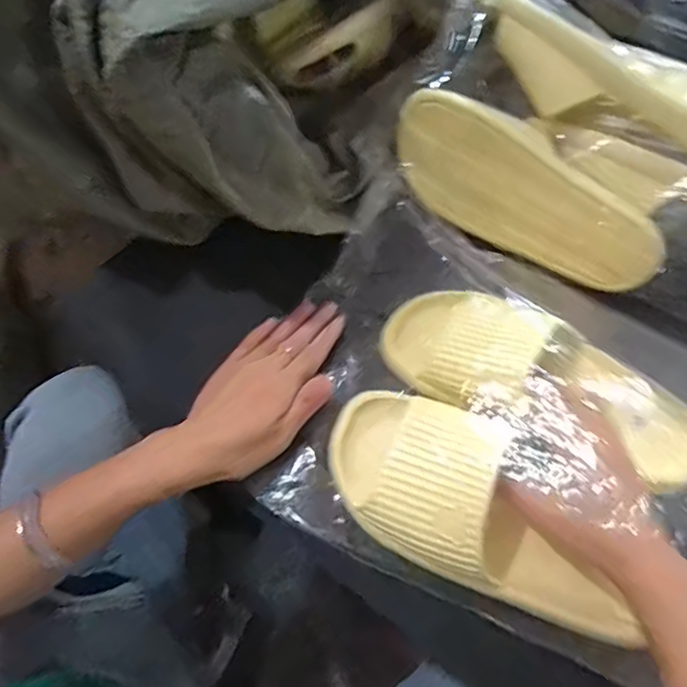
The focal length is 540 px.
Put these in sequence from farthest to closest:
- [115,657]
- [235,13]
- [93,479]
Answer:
[115,657], [93,479], [235,13]

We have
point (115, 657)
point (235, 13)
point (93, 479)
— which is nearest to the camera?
point (235, 13)

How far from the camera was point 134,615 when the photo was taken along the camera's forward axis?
44.5 centimetres

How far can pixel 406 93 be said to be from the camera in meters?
0.467

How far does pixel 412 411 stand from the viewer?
384 mm

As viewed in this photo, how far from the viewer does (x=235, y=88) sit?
1.193 feet

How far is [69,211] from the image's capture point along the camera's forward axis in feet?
1.487

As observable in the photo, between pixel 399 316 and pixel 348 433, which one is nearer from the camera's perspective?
pixel 348 433

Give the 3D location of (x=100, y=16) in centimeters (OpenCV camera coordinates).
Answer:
(-14.1, -19.1, 31.6)

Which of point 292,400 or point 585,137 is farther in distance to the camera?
point 585,137

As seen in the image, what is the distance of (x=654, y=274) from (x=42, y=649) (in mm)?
546

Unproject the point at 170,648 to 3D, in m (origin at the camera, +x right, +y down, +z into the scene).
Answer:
(-0.136, 0.243, 0.467)

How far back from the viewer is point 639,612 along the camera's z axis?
296 mm

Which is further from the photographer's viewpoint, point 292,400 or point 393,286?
point 393,286

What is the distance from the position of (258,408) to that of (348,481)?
0.082 metres

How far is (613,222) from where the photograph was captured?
1.373 ft

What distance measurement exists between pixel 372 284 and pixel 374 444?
158mm

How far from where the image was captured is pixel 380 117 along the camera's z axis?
19.22 inches

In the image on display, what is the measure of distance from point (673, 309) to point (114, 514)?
466mm

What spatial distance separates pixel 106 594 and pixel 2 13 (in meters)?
0.414

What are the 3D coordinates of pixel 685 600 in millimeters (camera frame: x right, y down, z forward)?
(184, 138, 287)

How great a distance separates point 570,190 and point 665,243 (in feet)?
0.330

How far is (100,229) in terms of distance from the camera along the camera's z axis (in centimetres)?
48.3
